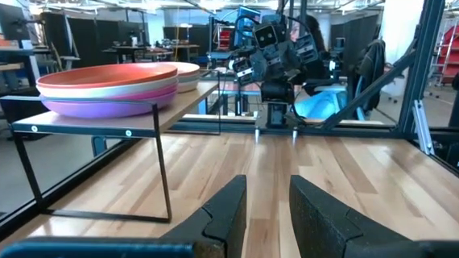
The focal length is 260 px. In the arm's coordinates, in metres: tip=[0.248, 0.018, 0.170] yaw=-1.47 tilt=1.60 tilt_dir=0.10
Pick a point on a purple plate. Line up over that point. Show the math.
Purple plate: pixel (85, 110)
Where the gripper would land: below the picture
Gap right in the picture ≈ -0.218 m
Gap up in the picture ≈ 0.227 m
Picture right, in the arm's axes = (cos(yaw), sin(yaw)) = (cos(-1.47), sin(-1.47)) = (0.101, -0.995)
Picture up, in the arm's axes = (-sin(yaw), cos(yaw)) = (0.995, 0.101)
Move = gap right * picture right + gap up * picture up = -0.218 * (0.101, -0.995) + 0.227 * (0.995, 0.101) = (0.204, 0.240) m
Target = tip + move = (0.248, 0.018) + (0.204, 0.240) = (0.452, 0.258) m
Distance to move = sqrt(0.204^2 + 0.240^2) = 0.315 m
Lined up before the move (within 0.02 m)? 0.315 >= 0.02, so no
